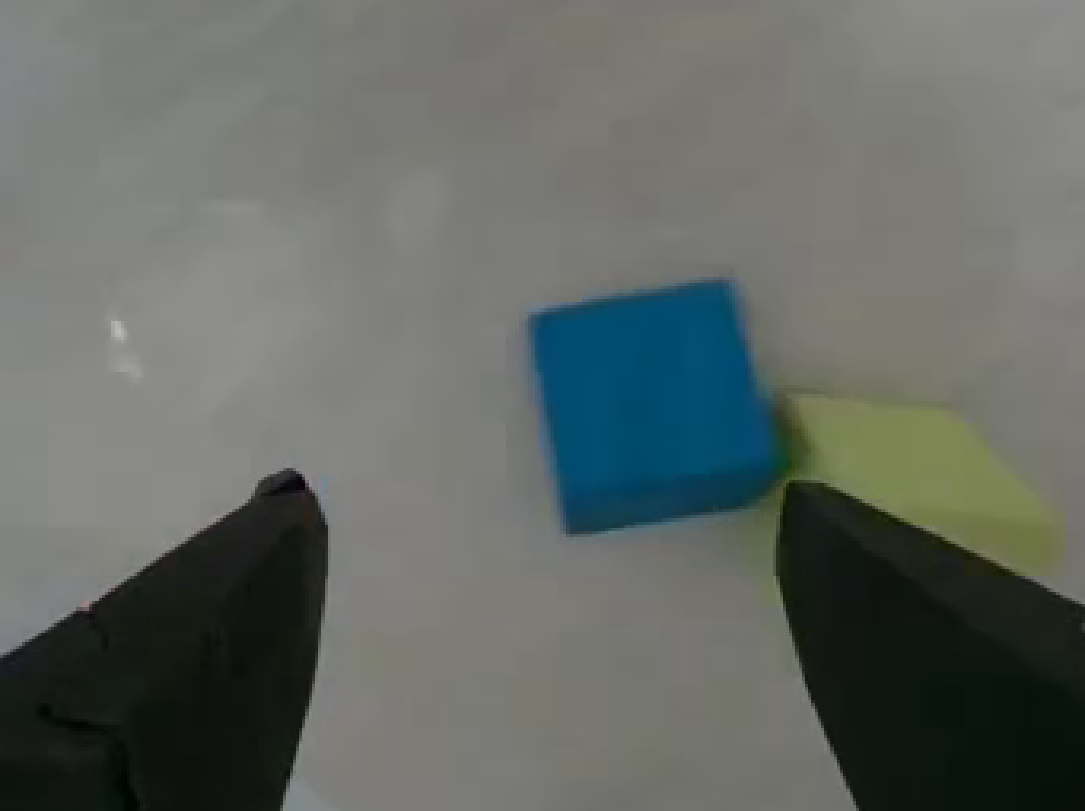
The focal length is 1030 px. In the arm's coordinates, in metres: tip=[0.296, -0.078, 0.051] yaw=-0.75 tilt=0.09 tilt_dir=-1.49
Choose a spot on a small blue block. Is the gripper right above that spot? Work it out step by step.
Small blue block: at (650, 405)
Going straight down, the gripper lands at: (514, 353)
Error right in the image ≈ 0.018 m
Error up in the image ≈ -0.003 m
Image right, in the arm's axes = (cos(yaw), sin(yaw)) = (cos(-0.75), sin(-0.75)) = (0.732, -0.682)
Image up, in the arm's axes = (-sin(yaw), cos(yaw)) = (0.682, 0.732)
Move = error right × image right + error up × image up = 0.018 × (0.732, -0.682) + (-0.003) × (0.682, 0.732) = (0.011, -0.014) m
Target = tip + move = (0.296, -0.078) + (0.011, -0.014) = (0.307, -0.092) m
Length of the move = √(0.011² + (-0.014)²) = 0.018 m
Lined up (within 0.02 m)? 0.018 < 0.02, so yes
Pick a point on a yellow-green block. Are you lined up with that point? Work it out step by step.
Yellow-green block: at (917, 478)
Going straight down, the gripper lands at: (514, 353)
Error right in the image ≈ 0.054 m
Error up in the image ≈ -0.013 m
Image right, in the arm's axes = (cos(yaw), sin(yaw)) = (cos(-0.75), sin(-0.75)) = (0.732, -0.682)
Image up, in the arm's axes = (-sin(yaw), cos(yaw)) = (0.682, 0.732)
Move = error right × image right + error up × image up = 0.054 × (0.732, -0.682) + (-0.013) × (0.682, 0.732) = (0.031, -0.046) m
Target = tip + move = (0.296, -0.078) + (0.031, -0.046) = (0.327, -0.124) m
Length of the move = √(0.031² + (-0.046)²) = 0.055 m
Lined up (within 0.02 m)? 0.055 ≥ 0.02, so no
